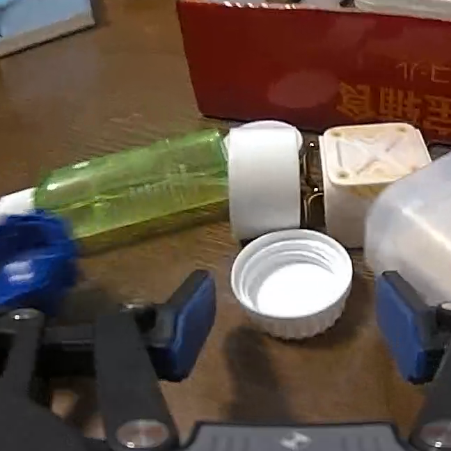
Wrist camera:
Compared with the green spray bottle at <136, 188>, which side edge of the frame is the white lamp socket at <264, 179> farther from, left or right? left
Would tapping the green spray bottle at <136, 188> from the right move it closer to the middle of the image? no
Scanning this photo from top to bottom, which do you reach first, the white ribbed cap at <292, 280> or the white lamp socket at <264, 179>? the white lamp socket
